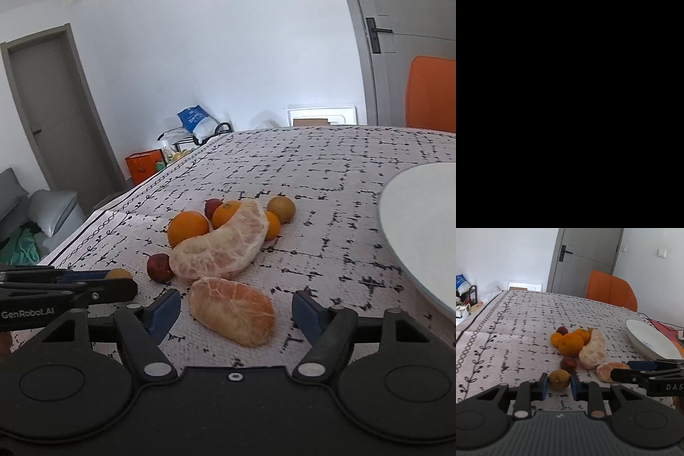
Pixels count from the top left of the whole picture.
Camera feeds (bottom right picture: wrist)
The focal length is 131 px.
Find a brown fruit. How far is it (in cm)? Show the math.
Position in the image: (559, 381)
Edge pixels: (558, 390), (559, 369)
Apparent size = sqrt((559 - 558)^2 + (390 - 369)^2) = 21 px
Real size ≈ 2.4 cm
Depth = focal length * real size / apparent size = 131 * 2.4 / 21 = 15.0 cm
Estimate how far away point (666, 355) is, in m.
0.294
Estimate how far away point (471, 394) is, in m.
0.124
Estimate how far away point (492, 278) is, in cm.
141.2
